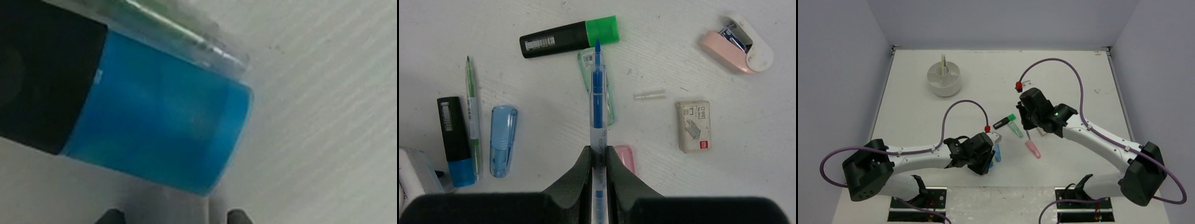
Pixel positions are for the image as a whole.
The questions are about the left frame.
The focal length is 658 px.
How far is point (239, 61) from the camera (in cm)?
13.7
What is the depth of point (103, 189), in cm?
14.6
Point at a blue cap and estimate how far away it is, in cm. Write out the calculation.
Pixel: (160, 112)
Opposite edges: (87, 93), (233, 149)
Size in the image = √((233 - 87)² + (149 - 93)²) = 156 px
Actual size ≈ 3.1 cm
Depth = focal length · actual size / size in the image = 658 · 3.1 / 156 = 13.1 cm
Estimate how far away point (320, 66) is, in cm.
14.5
